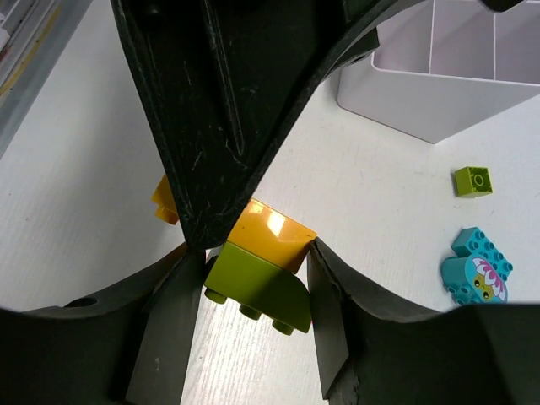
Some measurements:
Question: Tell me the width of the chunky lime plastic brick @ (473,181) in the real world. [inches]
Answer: 1.6 inches

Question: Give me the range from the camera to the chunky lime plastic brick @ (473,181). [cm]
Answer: 38.2 centimeters

